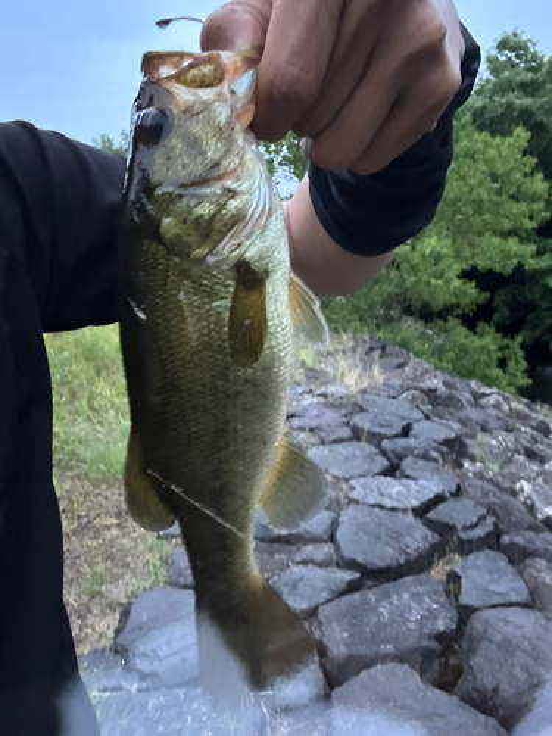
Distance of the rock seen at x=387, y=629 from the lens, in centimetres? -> 238.5 centimetres
